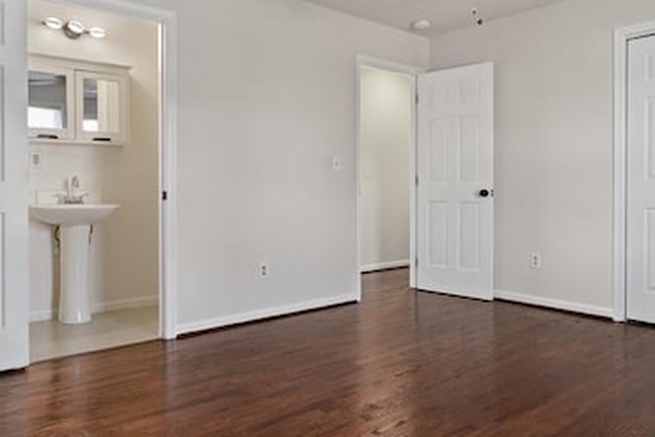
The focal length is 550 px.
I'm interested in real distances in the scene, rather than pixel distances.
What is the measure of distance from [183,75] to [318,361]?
2.16 m

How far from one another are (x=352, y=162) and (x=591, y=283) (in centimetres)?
225

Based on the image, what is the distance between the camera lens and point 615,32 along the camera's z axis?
162 inches

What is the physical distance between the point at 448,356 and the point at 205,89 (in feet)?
8.16

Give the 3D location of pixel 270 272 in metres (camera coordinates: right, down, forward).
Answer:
(-0.45, 0.43, 4.48)

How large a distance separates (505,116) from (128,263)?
3.62 meters

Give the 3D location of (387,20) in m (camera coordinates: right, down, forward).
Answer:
(0.56, -1.83, 4.99)

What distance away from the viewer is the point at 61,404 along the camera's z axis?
9.10 feet

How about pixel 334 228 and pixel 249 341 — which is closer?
pixel 249 341

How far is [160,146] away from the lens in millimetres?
3857

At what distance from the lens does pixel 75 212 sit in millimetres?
4057

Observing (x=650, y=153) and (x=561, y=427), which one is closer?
(x=561, y=427)

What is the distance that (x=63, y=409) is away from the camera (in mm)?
2705

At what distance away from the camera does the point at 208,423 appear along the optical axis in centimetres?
252

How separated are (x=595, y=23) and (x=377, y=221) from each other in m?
3.56

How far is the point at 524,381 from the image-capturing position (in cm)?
298

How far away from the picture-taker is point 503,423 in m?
2.46

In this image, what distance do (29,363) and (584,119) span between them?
4.29 meters

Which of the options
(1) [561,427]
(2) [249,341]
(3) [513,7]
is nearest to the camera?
(1) [561,427]

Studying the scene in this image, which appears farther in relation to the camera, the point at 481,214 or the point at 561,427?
the point at 481,214

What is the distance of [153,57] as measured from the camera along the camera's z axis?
16.2ft

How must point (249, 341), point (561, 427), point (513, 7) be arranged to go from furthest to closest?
1. point (513, 7)
2. point (249, 341)
3. point (561, 427)

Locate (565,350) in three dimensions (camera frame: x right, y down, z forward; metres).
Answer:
(1.52, 0.84, 3.50)
